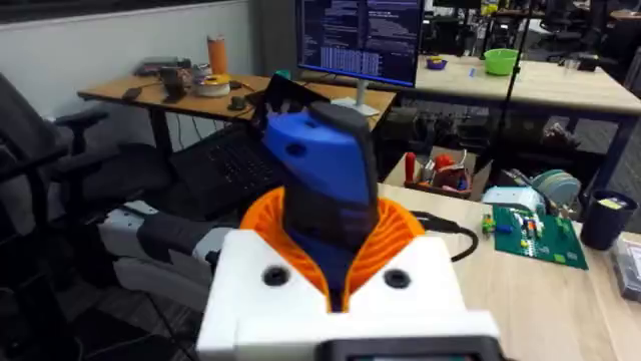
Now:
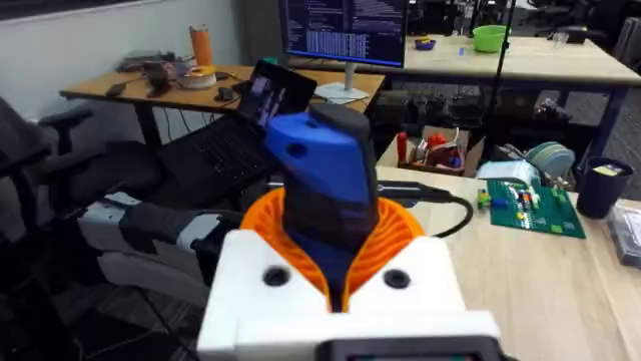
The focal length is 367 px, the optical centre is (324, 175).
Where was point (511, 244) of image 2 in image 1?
[513, 270]
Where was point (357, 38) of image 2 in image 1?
[370, 56]
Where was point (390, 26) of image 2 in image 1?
[403, 47]
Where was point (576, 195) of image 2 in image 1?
[580, 225]
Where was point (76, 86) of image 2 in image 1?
[94, 88]
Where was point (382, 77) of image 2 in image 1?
[392, 95]
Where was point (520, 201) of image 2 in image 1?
[524, 228]
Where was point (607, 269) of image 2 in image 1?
[607, 301]
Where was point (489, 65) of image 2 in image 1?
[499, 88]
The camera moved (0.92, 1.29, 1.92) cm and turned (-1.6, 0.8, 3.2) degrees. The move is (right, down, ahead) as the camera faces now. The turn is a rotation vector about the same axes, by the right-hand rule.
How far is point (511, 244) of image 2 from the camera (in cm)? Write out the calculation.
Same point in image 1: (513, 270)
Lens distortion: small
Corrected for the turn = (513, 270) rotated by (1.6, -0.8, -3.2) degrees = (510, 248)
Parallax in y = 248 − 244 = 4 px, too small to triangulate
Depth by eye ≈ 66.5 cm
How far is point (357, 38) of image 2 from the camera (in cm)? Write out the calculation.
Same point in image 1: (370, 56)
Lens distortion: small
Corrected for the turn = (370, 56) rotated by (1.6, -0.8, -3.2) degrees = (358, 42)
Parallax in y = 42 − 38 = 4 px, too small to triangulate
Depth by eye ≈ 149.6 cm
